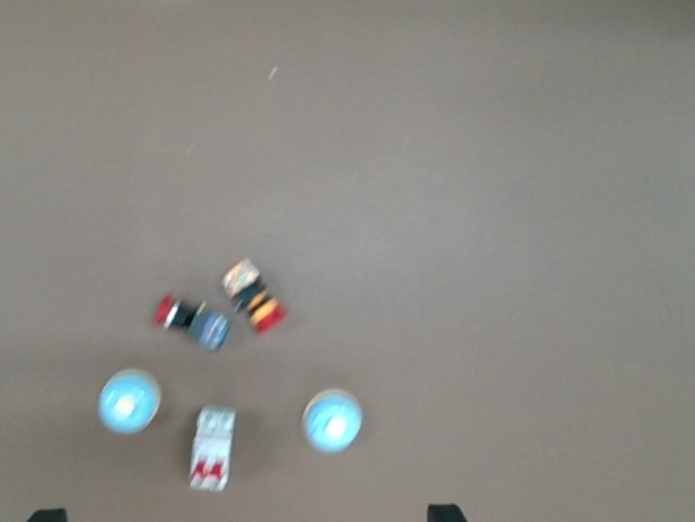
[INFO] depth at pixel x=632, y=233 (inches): 29.2
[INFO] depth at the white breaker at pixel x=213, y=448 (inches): 23.9
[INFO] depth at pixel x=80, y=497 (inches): 25.4
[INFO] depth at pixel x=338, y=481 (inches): 27.0
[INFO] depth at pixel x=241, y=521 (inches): 26.4
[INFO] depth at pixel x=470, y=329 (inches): 28.0
